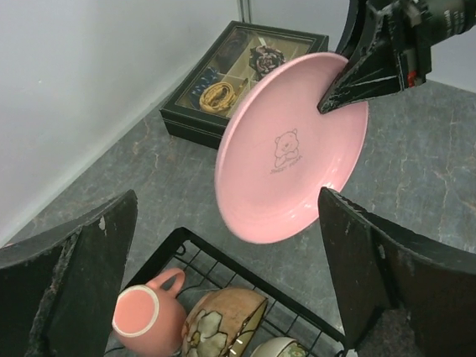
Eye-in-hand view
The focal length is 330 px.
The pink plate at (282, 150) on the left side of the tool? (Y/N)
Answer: N
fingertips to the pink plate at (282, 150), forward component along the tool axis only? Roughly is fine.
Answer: Approximately 6 inches
